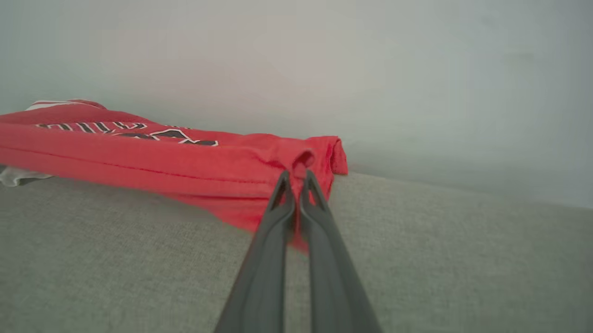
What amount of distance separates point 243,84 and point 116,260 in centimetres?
23.6

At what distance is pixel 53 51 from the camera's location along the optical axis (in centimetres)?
31.7

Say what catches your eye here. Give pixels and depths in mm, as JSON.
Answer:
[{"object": "red garment", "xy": [139, 157], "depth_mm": 157}]

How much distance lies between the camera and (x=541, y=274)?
0.471 feet

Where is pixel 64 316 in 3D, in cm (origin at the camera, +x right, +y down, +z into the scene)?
(-13.4, 8.9, 12.1)

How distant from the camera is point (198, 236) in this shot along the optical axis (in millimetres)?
160

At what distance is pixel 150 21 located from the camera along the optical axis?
26.5 centimetres

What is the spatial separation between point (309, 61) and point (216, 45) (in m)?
0.11

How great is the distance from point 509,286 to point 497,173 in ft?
0.85

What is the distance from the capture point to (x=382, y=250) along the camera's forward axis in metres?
0.16

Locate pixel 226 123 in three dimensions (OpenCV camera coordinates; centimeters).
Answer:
(-10.8, -6.2, 35.5)

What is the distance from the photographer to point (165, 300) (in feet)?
0.43

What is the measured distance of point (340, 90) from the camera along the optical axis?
0.930ft

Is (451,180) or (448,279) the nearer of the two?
(448,279)

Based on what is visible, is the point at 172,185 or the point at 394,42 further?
the point at 394,42

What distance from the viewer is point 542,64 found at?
0.22m

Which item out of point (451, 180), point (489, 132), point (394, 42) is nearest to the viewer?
point (394, 42)

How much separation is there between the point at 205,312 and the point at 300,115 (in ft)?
0.83
